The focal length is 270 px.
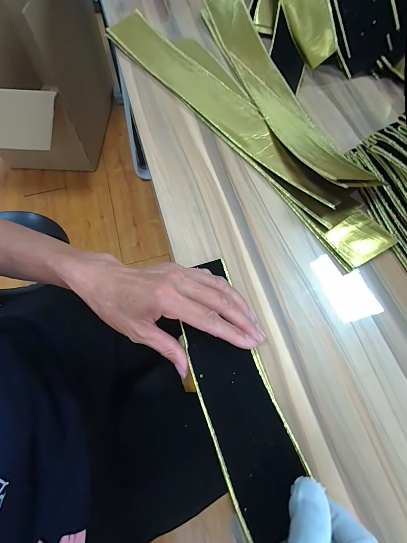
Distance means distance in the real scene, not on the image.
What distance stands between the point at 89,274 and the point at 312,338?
214 mm

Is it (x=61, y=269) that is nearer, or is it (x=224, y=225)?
(x=61, y=269)

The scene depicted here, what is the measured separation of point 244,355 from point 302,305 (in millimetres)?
80

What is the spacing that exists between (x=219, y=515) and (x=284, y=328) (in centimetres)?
90.9

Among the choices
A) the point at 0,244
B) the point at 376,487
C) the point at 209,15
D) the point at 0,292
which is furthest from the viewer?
the point at 0,292

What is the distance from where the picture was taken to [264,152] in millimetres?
340

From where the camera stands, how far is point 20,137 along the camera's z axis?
1134 mm

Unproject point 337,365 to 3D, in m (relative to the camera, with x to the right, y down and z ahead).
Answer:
(0.119, 0.084, 0.247)

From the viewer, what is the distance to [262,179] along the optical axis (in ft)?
1.084

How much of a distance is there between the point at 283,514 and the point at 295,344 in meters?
0.123

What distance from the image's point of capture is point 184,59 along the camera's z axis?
15.87 inches

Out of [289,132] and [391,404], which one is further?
[289,132]

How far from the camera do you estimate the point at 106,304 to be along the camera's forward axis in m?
0.229

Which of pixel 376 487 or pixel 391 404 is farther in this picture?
pixel 391 404

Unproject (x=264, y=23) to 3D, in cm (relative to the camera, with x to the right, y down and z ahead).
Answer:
(10.0, -40.7, 44.2)

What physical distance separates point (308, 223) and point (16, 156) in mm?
1525

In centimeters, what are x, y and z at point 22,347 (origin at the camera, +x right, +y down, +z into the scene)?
(-22.2, 9.3, 32.8)

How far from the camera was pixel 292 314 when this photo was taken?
26.9 centimetres

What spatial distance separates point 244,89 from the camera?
1.279ft

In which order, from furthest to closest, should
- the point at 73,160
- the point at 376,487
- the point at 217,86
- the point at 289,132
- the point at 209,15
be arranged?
1. the point at 73,160
2. the point at 209,15
3. the point at 217,86
4. the point at 289,132
5. the point at 376,487

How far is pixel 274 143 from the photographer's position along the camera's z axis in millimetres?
344

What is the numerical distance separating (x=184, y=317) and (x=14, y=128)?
4.406ft

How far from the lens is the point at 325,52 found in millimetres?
359
